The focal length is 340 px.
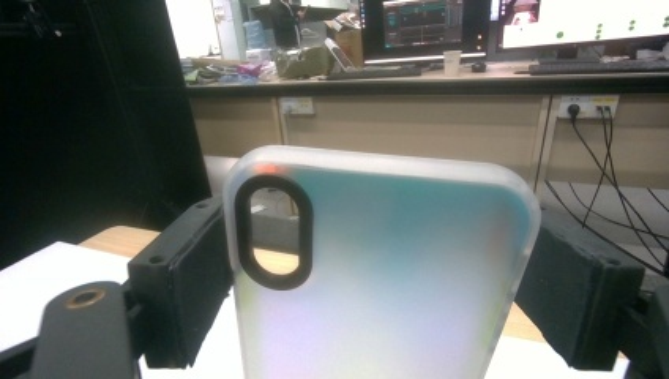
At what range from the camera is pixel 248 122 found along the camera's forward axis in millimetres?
1794

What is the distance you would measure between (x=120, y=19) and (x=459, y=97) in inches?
52.95

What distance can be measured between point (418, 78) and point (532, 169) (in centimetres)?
62.3

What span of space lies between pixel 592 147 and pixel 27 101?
6.560 feet

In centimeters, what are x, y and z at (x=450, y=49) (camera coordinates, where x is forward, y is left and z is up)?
(168.8, -57.4, 69.2)

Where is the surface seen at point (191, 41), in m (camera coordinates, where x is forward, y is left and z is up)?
(2.230, 0.932, 0.967)

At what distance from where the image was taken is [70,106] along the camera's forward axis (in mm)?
1241

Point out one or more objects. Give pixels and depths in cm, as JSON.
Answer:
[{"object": "case", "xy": [377, 267], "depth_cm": 8.0}]

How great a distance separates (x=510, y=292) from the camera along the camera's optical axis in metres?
0.080

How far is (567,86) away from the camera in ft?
3.957

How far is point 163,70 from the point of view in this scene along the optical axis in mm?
1301

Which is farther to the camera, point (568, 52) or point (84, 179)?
point (568, 52)

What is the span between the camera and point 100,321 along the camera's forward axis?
2.26 inches

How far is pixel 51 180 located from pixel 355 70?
1359 millimetres

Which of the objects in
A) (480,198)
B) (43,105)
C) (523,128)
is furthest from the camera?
(523,128)

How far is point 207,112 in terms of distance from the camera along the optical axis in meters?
1.847

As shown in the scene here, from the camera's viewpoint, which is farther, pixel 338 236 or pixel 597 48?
pixel 597 48

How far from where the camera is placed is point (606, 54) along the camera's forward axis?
4.891ft
